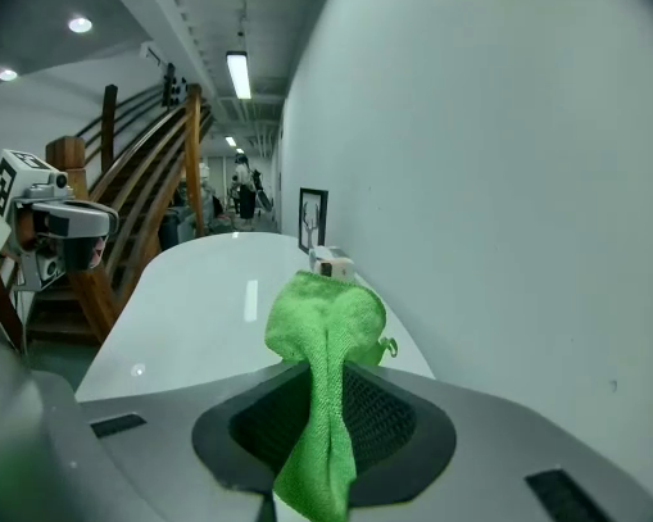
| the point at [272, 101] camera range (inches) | 103.0 |
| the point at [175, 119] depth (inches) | 61.3 |
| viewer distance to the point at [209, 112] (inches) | 108.3 |
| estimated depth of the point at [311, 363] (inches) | 4.1 |
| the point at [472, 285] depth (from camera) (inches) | 8.1 |
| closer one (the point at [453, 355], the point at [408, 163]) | point at [453, 355] |
